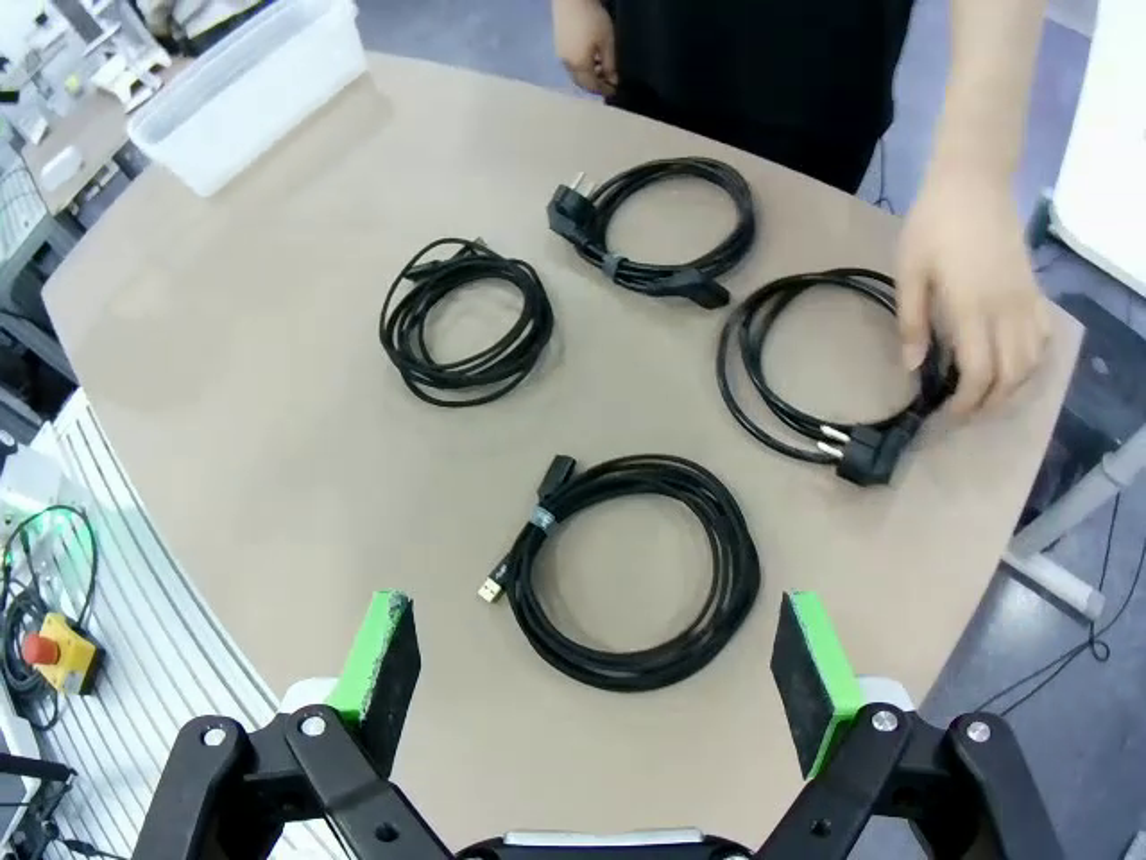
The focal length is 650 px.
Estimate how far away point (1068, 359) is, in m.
0.393
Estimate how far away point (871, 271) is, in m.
0.445
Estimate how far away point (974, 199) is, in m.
0.330
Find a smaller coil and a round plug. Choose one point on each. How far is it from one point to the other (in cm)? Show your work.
Smaller coil: pixel (401, 334), depth ≈ 51.3 cm
Round plug: pixel (573, 214), depth ≈ 50.9 cm
Offset across the image ≈ 17.2 cm
Depth offset = 51.3 - 50.9 = 0.4 cm
Straight-line distance = sqrt(offset across the image^2 + depth offset^2) = sqrt(17.2^2 + 0.4^2) = 17.2 cm
